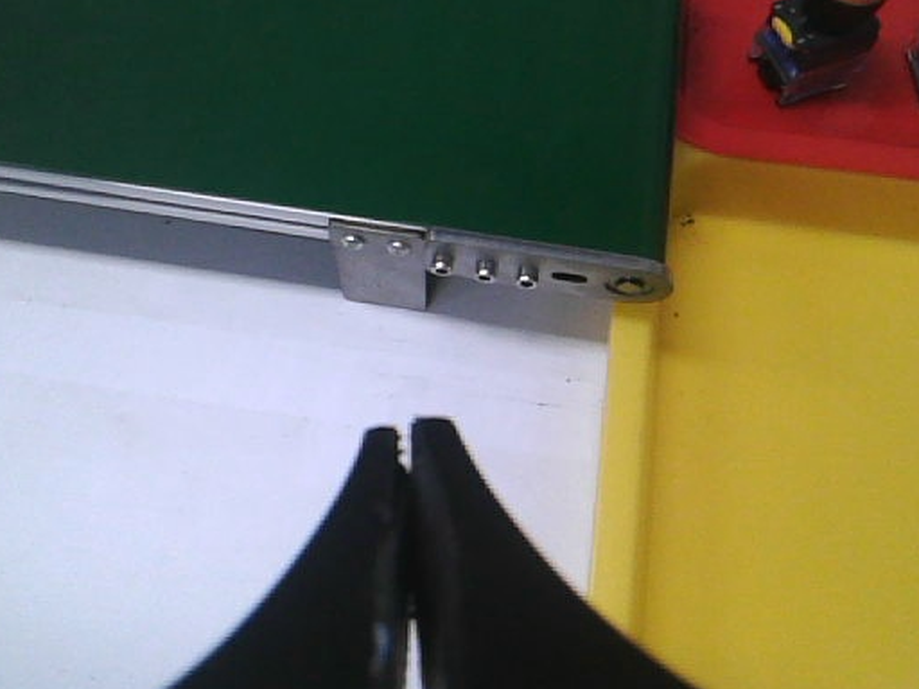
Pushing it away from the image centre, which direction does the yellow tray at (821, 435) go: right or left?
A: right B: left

A

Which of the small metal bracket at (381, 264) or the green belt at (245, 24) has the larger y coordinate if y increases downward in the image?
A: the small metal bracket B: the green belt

A

